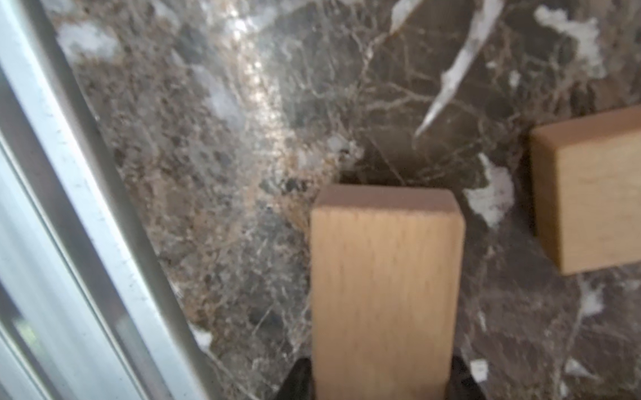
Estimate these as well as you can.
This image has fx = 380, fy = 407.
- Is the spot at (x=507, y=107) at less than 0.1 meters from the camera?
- yes
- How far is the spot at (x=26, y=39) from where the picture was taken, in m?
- Roughly 0.089 meters.
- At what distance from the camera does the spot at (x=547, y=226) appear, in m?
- I'd say 0.082 meters.
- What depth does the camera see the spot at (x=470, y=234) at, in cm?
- Close to 9.5 centimeters.
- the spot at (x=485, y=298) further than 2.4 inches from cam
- yes
